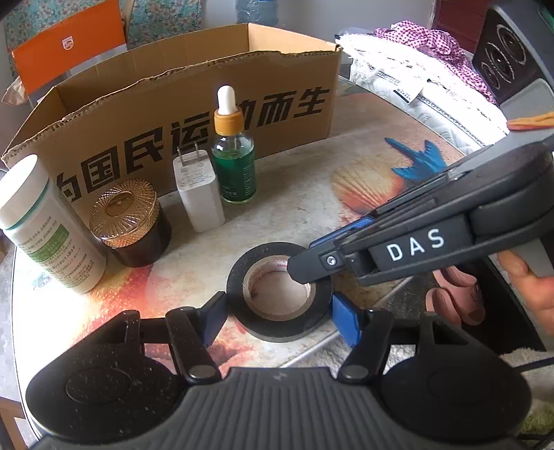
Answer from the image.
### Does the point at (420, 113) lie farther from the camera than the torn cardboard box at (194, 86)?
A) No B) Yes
B

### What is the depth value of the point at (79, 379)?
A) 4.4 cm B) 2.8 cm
A

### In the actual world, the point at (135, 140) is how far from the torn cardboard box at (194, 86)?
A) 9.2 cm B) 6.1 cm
B

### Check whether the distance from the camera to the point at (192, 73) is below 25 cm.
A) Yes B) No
A

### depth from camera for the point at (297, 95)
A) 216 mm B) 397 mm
A

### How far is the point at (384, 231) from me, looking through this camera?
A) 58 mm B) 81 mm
B

